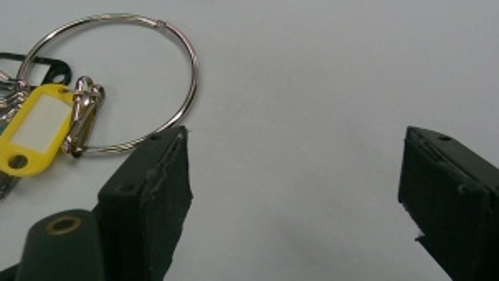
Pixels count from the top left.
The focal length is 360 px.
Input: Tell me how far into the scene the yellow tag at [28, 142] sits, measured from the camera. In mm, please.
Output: It's about 150 millimeters away.
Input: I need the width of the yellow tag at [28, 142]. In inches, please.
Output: About 0.9 inches across.
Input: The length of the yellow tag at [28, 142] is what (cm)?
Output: around 4.5 centimeters
